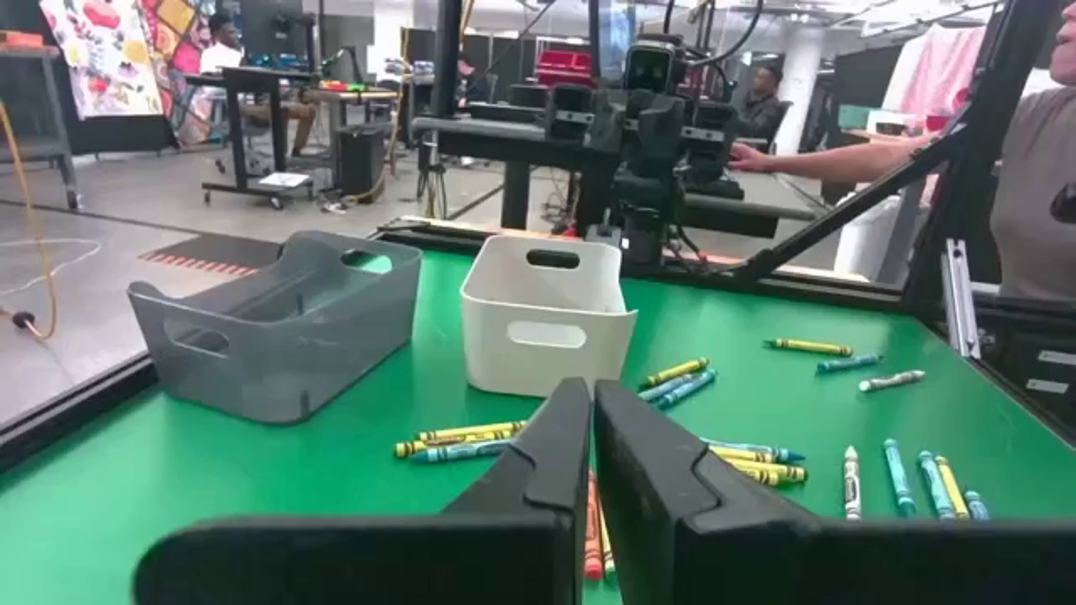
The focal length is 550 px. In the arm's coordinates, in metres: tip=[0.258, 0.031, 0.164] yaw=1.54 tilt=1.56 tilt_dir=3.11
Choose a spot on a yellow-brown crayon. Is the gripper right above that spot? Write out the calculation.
Yellow-brown crayon: at (427, 436)
Spot straight below the gripper: below the picture
Offset right in the picture ≈ -0.073 m
Offset up in the picture ≈ 0.218 m
Picture right, in the arm's axes = (cos(yaw), sin(yaw)) = (cos(1.54), sin(1.54)) = (0.031, 1.000)
Picture up, in the arm's axes = (-sin(yaw), cos(yaw)) = (-1.000, 0.031)
Move = offset right × picture right + offset up × picture up = -0.073 × (0.031, 1.000) + 0.218 × (-1.000, 0.031) = (-0.220, -0.066) m
Target = tip + move = (0.258, 0.031) + (-0.220, -0.066) = (0.038, -0.035) m
Distance to move = √((-0.220)² + (-0.066)²) = 0.230 m
Lined up (within 0.02 m)? 0.230 ≥ 0.02, so no
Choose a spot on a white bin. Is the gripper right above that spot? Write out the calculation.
White bin: at (547, 320)
Spot straight below the gripper: below the picture
Offset right in the picture ≈ 0.002 m
Offset up in the picture ≈ 0.275 m
Picture right, in the arm's axes = (cos(yaw), sin(yaw)) = (cos(1.54), sin(1.54)) = (0.031, 1.000)
Picture up, in the arm's axes = (-sin(yaw), cos(yaw)) = (-1.000, 0.031)
Move = offset right × picture right + offset up × picture up = 0.002 × (0.031, 1.000) + 0.275 × (-1.000, 0.031) = (-0.275, 0.011) m
Target = tip + move = (0.258, 0.031) + (-0.275, 0.011) = (-0.017, 0.042) m
Distance to move = √((-0.275)² + 0.011²) = 0.275 m
Lined up (within 0.02 m)? 0.275 ≥ 0.02, so no
